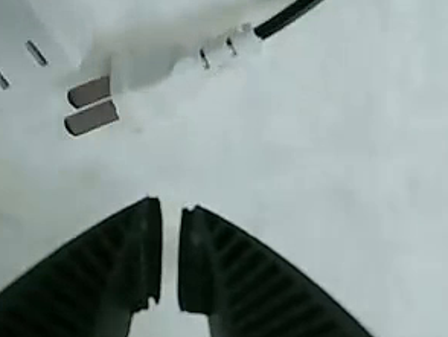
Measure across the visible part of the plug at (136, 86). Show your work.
True size ≈ 4.8 cm
Edge pixels: (70, 102), (236, 63)
Size in pixels = √((236 - 70)² + (102 - 63)²) = 171 px
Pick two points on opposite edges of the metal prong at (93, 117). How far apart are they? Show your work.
True size ≈ 1.5 cm
Edge pixels: (67, 128), (116, 109)
Size in pixels = √((116 - 67)² + (128 - 109)²) = 53 px
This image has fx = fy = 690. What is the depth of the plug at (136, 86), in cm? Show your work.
Distance from the camera = focal length × true size / size in pixels = 690 × 4.8 / 171 = 19.4 cm
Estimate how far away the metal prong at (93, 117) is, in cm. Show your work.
Distance from the camera = focal length × true size / size in pixels = 690 × 1.5 / 53 = 19.5 cm
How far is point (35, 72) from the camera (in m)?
0.167
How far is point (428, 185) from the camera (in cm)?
20.6
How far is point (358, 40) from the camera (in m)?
0.182
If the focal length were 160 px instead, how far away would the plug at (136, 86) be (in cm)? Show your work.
Distance from the camera = focal length × true size / size in pixels = 160 × 4.8 / 171 = 4.5 cm
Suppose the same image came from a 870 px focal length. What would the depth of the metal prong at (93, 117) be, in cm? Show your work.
Distance from the camera = focal length × true size / size in pixels = 870 × 1.5 / 53 = 24.6 cm
